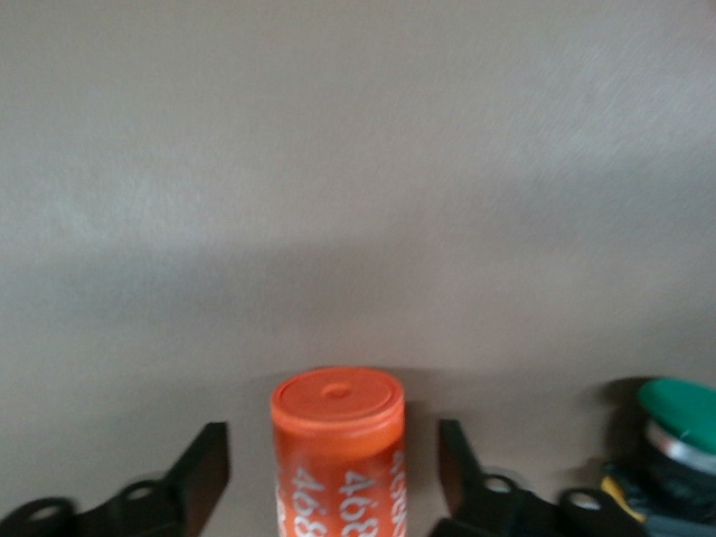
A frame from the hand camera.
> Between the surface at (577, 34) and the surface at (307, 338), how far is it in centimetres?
14.5 cm.
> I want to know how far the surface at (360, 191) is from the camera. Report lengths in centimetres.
16.1 cm.
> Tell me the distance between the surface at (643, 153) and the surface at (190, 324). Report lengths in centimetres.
18.0 cm.
